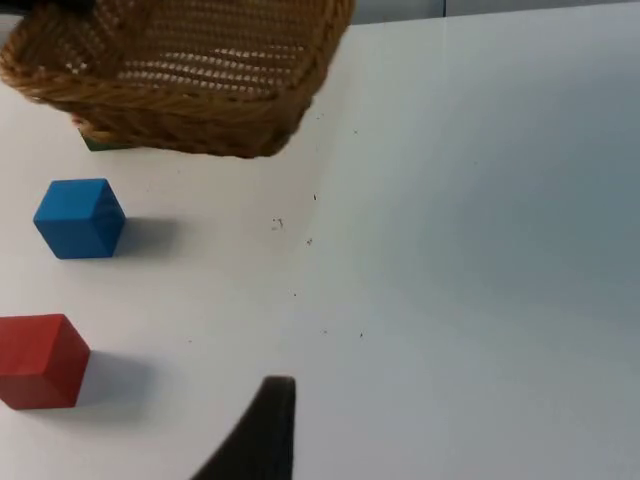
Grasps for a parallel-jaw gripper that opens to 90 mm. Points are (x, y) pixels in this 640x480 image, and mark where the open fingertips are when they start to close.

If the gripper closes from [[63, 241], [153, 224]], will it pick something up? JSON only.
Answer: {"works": false, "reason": "finger_hits_object"}

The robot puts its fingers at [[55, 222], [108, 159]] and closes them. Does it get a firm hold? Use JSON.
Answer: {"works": false, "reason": "finger_hits_object"}

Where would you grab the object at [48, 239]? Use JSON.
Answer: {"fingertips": [[34, 248], [125, 225]]}

